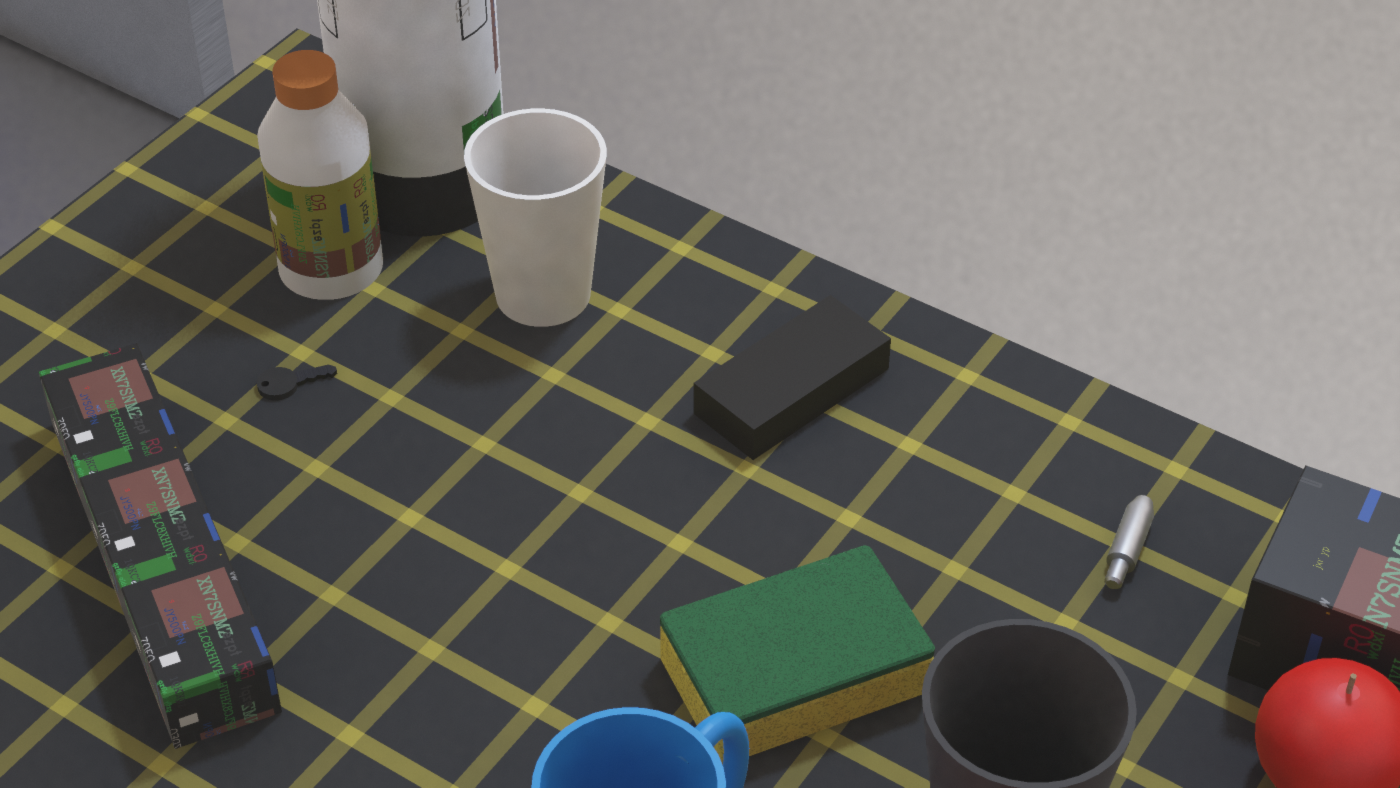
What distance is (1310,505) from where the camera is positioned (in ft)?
3.45

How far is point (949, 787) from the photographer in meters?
0.94

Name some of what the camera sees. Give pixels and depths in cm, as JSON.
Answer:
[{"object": "box", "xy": [160, 547], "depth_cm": 107.1}, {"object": "plug", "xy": [1129, 540], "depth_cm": 110.8}]

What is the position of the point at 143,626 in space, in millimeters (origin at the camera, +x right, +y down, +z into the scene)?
(-236, 99, 1039)

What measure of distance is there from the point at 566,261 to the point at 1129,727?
1.301 ft

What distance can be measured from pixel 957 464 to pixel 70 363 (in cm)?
42.1

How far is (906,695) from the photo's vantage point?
1.05 meters

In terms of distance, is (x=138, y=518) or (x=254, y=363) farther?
(x=254, y=363)

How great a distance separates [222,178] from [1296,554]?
23.71 inches

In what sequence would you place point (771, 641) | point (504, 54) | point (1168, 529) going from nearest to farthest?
point (771, 641), point (1168, 529), point (504, 54)

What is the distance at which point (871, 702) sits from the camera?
41.22 inches

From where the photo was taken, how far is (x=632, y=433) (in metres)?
1.17

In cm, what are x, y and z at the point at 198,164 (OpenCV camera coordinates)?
(-26.9, -12.3, 131.1)

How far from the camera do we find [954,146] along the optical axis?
228.4cm

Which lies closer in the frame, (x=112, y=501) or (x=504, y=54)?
(x=112, y=501)

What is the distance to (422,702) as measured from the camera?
1057mm

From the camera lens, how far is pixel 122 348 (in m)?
1.16

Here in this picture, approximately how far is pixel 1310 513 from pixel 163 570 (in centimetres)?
49.5
